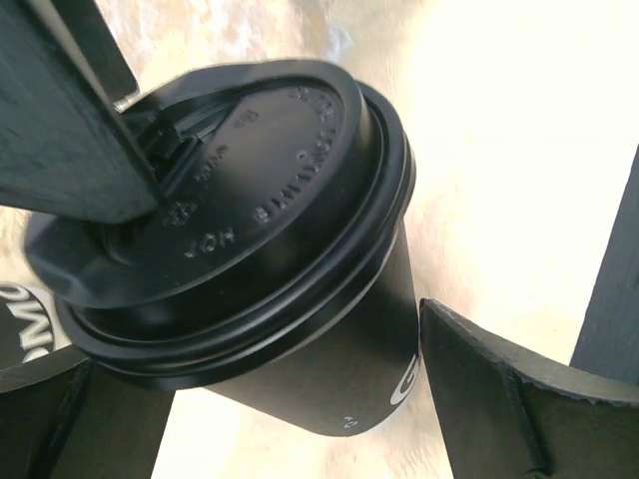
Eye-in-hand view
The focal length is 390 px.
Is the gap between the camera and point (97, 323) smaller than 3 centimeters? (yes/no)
No
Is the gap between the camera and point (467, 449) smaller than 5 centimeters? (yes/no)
No
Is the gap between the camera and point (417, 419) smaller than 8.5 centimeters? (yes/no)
No
